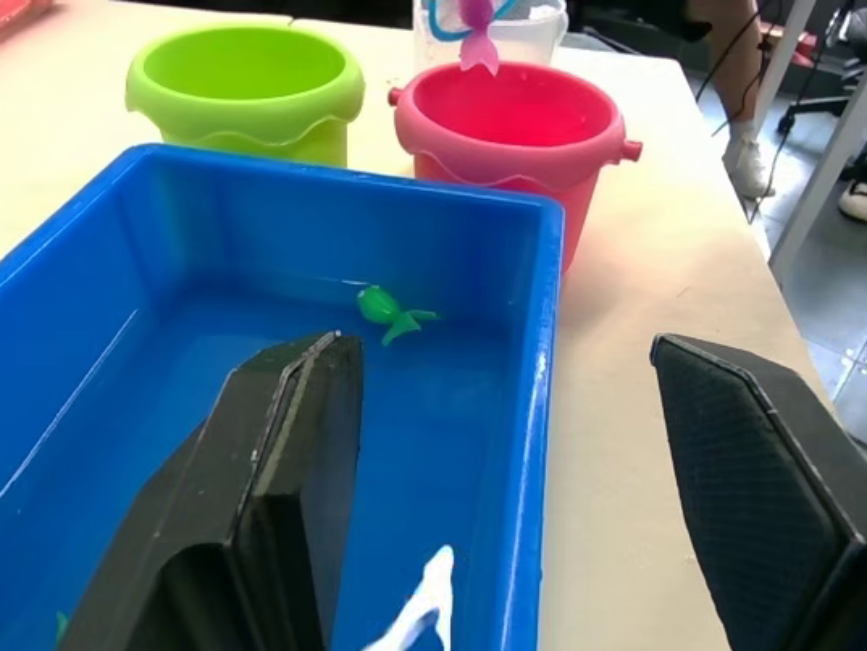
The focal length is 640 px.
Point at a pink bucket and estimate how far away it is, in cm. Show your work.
Location: (531, 128)
Opposite edges: (419, 77), (594, 187)
Apparent span = sqrt((594 - 419)^2 + (187 - 77)^2) = 207 px
Actual span ≈ 10.9 cm
Depth = focal length * actual span / apparent span = 640 * 10.9 / 207 = 33.7 cm
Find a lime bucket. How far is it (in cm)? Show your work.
Location: (296, 105)
Opposite edges: (129, 70), (360, 102)
Apparent span = sqrt((360 - 129)^2 + (102 - 70)^2) = 233 px
Actual span ≈ 10.9 cm
Depth = focal length * actual span / apparent span = 640 * 10.9 / 233 = 29.9 cm
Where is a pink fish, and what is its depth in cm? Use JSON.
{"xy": [478, 49], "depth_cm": 34.0}
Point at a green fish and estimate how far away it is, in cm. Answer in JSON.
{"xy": [378, 306], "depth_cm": 29.6}
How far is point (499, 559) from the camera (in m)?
0.158
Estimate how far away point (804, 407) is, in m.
0.067
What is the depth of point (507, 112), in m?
0.365
